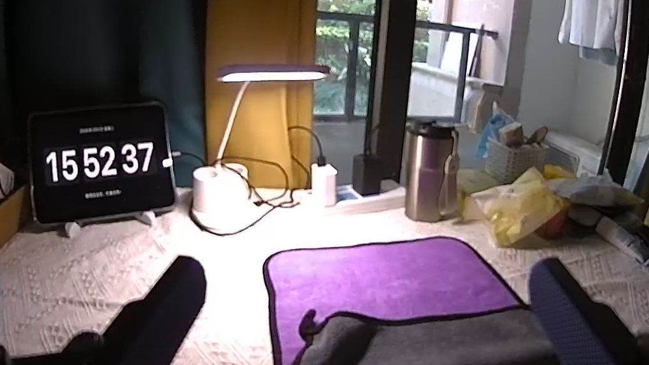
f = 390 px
Q1. Suppose someone at the camera is told the lit desk lamp is rightward of the tablet clock. Were they told the truth?
(A) no
(B) yes
A1. B

Q2. The tablet clock gets reached by a sideways scan starting at the image centre if the scan goes which way, right or left?
(A) left
(B) right
A2. A

Q3. Were the wrist camera rolled upside down about its lens axis, would the steel tumbler show up to the left or right of the lit desk lamp?
(A) right
(B) left
A3. B

Q4. Which way, right or left, is the correct direction to pan the camera to centre the steel tumbler?
(A) left
(B) right
A4. B

